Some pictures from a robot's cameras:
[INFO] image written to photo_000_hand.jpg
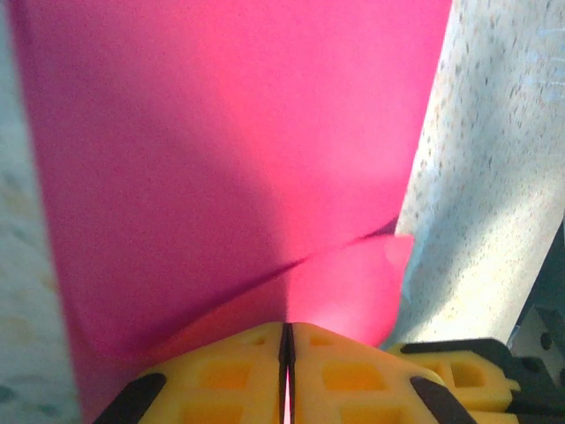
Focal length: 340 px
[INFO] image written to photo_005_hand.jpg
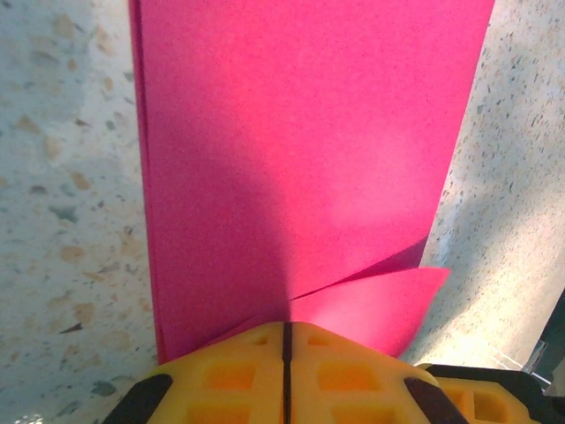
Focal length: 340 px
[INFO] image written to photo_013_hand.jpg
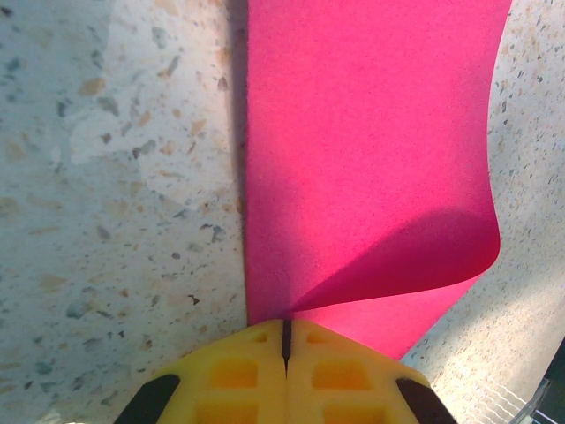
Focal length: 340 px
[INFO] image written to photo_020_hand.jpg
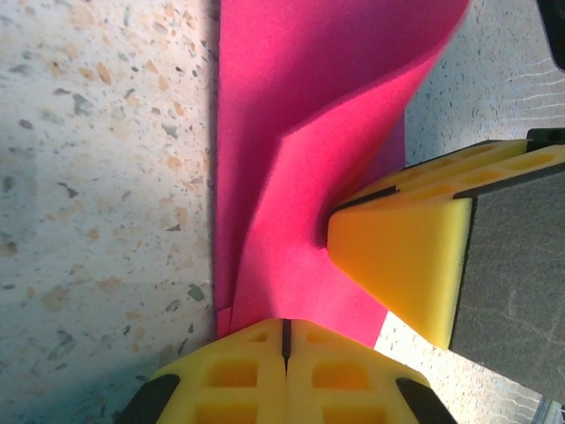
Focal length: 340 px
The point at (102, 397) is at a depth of 0.066 meters.
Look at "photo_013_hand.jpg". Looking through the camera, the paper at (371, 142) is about 0.088 meters away.
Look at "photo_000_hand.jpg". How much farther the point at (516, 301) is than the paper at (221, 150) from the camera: 0.359 meters.
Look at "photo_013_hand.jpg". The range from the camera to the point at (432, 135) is 0.102 meters.
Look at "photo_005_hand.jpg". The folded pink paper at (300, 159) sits 0.074 meters from the camera.
